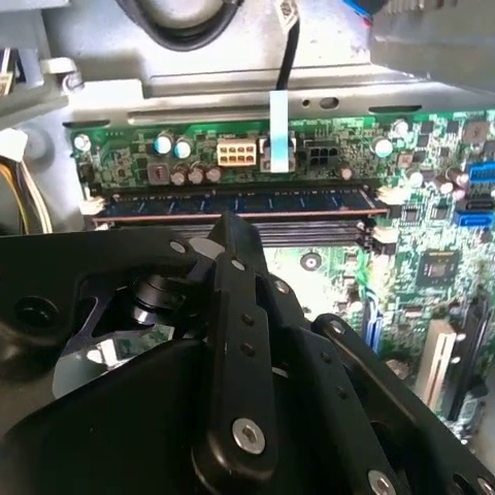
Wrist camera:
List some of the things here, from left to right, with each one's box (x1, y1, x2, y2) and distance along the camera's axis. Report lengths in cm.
black cable: [7, 50, 20, 93]; 18.8 cm
black cable: [117, 0, 241, 52]; 18.9 cm
black cable: [275, 20, 300, 91]; 17.8 cm

